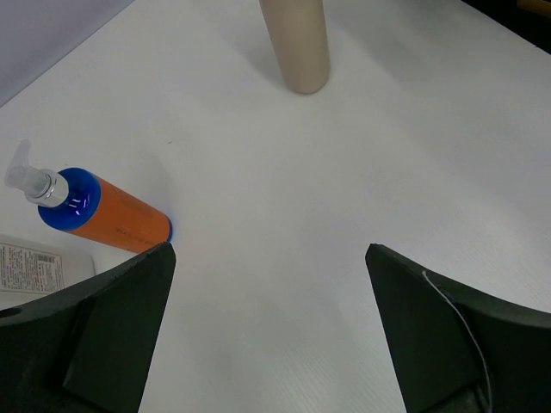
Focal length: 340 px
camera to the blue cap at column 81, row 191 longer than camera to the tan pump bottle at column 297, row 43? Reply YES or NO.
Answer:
NO
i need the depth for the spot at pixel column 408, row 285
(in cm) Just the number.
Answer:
10.7
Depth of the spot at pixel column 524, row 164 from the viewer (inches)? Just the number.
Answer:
13.1
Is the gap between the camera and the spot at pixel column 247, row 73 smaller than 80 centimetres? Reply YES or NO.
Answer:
YES
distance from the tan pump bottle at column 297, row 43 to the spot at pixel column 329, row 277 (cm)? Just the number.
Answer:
24.1
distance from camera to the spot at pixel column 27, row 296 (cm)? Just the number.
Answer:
30.4
